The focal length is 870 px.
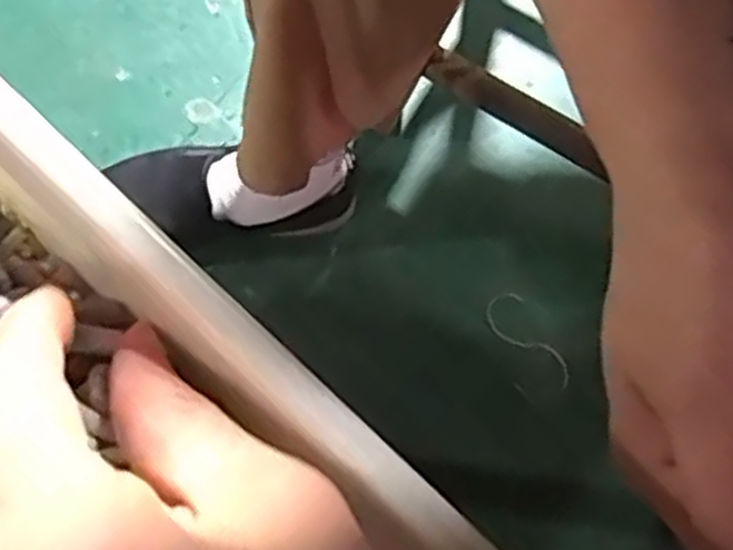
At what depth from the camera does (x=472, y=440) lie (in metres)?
0.717

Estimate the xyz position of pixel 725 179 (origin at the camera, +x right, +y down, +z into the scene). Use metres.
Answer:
(0.086, -0.024, 0.219)

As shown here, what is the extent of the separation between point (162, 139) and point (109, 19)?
0.136 m

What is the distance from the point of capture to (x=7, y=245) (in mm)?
196

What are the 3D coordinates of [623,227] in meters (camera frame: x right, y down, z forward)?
(0.064, -0.013, 0.226)

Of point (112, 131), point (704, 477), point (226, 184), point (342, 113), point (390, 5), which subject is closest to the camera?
point (704, 477)

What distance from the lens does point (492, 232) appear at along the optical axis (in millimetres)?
767

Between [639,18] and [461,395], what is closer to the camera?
[639,18]

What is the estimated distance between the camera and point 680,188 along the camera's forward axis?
22.0 centimetres

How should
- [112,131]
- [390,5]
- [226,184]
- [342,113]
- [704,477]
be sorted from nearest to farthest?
[704,477] → [390,5] → [342,113] → [226,184] → [112,131]

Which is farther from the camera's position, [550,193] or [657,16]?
[550,193]

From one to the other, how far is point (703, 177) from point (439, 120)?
0.572 meters

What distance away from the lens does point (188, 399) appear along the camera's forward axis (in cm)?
16.3

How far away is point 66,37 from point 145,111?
0.107m

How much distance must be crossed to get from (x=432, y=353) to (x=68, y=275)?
558 millimetres

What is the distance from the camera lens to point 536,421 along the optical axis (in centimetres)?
72.9

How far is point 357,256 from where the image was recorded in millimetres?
745

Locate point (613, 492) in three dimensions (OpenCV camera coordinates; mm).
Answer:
(186, 162, 715)

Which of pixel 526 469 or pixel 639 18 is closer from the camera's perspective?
pixel 639 18

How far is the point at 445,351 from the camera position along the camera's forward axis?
73.9 cm

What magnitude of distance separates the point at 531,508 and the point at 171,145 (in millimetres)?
415

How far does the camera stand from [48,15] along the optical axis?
0.765m

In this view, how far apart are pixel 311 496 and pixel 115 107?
0.675 metres
